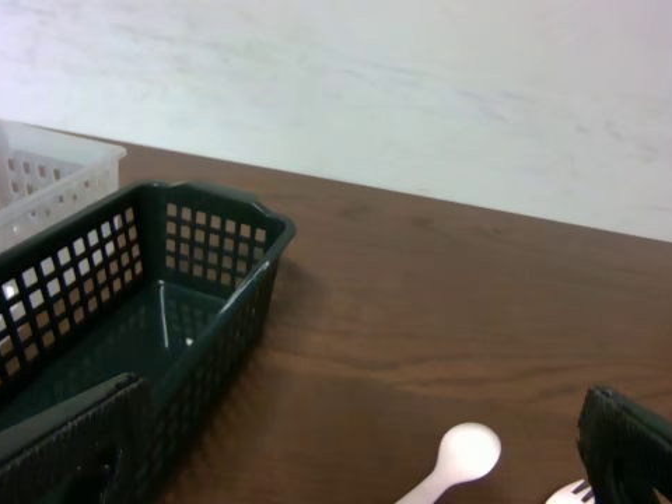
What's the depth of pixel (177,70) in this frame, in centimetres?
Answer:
55.2 centimetres
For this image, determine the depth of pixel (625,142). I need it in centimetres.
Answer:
57.2 centimetres
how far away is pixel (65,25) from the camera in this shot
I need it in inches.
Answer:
21.0 inches
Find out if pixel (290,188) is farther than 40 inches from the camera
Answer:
no
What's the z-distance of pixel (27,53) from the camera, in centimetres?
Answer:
55.7 centimetres
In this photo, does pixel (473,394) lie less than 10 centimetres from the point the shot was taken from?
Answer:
no
